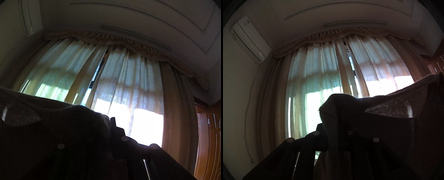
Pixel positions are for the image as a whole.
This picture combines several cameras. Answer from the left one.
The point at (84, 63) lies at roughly 925 millimeters from the camera.
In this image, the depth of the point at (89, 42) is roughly 1104 millimeters.
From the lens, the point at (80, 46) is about 1086 millimeters away.
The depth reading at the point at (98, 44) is 1108 millimeters.
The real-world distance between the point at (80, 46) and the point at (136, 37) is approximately 787 millimeters.
